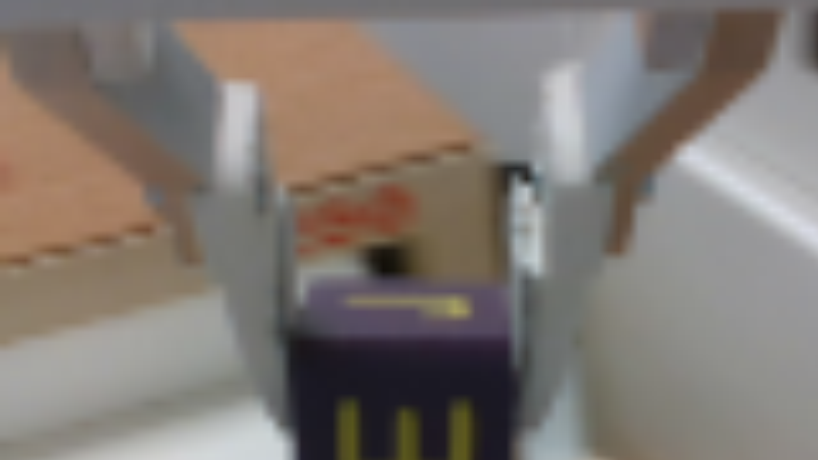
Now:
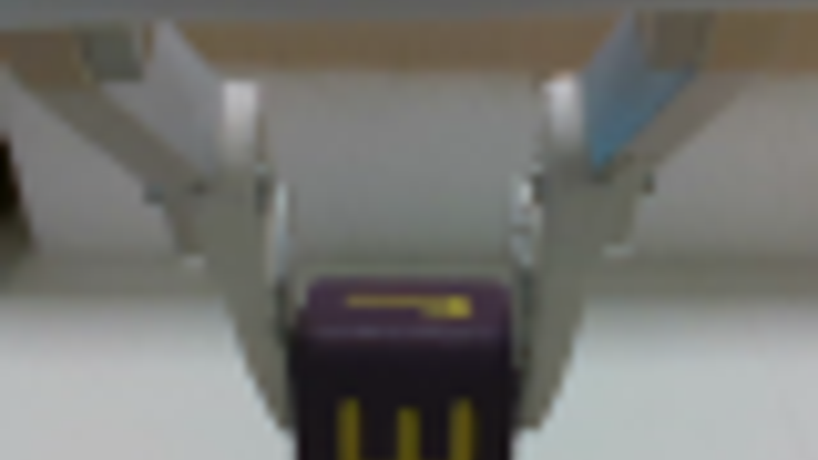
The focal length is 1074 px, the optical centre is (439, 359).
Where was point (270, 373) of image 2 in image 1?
moved
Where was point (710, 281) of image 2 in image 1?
[235, 373]
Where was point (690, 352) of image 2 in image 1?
[225, 414]
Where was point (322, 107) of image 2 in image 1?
out of view
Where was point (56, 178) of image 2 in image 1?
out of view
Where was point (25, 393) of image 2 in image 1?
out of view
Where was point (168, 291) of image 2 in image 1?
out of view
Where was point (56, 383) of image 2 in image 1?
out of view
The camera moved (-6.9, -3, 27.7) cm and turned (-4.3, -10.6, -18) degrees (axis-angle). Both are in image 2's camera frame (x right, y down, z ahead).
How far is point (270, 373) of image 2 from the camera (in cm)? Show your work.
In image 1: it moved, so can't triangulate
Depth: about 18.9 cm
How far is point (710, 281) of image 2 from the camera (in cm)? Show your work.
In image 1: (235, 373)
Lens distortion: small
With the camera's turn undone = (235, 373) rotated by (4.3, 10.6, 18) degrees = (451, 262)
Disparity in x = 451 - 710 = -259 px
Pixels from centre = 451 - 439 = 12 px
Depth = (focal length * move right - pixels from centre * move ahead) / disparity = (1074 * (-6.9) - 12 * 27.7) / (-259) = (-7410.6 - 332.4) / (-259) = -7743 / (-259) = 29.9 cm
